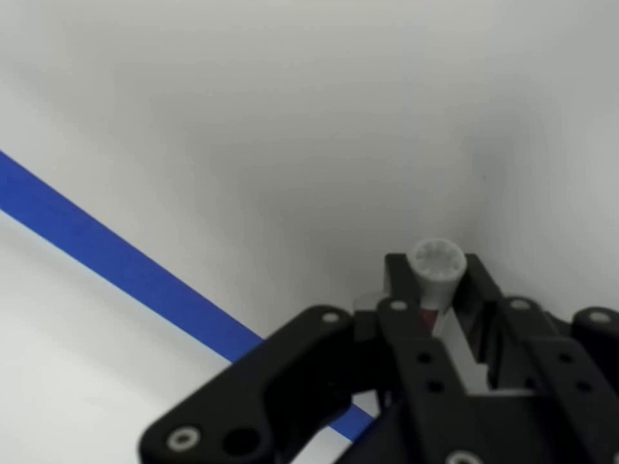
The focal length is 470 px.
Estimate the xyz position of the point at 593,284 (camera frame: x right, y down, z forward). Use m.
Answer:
(0.127, 0.023, 0.203)

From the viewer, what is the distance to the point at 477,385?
237 millimetres

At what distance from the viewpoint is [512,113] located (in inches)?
6.30

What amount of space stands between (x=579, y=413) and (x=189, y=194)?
0.148m

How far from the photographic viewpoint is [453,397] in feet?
0.273

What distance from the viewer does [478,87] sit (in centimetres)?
15.5

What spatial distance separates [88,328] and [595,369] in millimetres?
211

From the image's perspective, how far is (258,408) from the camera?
0.296 feet

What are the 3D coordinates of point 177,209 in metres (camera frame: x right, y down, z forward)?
(-0.051, -0.009, 0.188)

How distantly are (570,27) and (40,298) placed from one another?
0.232 meters

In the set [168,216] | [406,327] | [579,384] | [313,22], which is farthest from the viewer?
[168,216]

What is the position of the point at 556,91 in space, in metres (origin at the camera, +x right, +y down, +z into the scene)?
(0.083, -0.048, 0.155)

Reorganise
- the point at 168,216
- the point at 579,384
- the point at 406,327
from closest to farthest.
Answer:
1. the point at 579,384
2. the point at 406,327
3. the point at 168,216

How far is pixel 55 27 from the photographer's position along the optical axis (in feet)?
0.497

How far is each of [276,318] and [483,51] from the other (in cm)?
14.0

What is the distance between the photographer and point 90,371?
9.63 inches

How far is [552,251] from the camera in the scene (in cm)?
19.3

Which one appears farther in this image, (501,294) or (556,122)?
(556,122)

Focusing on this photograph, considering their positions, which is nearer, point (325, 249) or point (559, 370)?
point (559, 370)

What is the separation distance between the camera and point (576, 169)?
0.171 metres

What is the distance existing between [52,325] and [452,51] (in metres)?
0.207

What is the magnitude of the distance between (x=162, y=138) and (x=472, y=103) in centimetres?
10.9
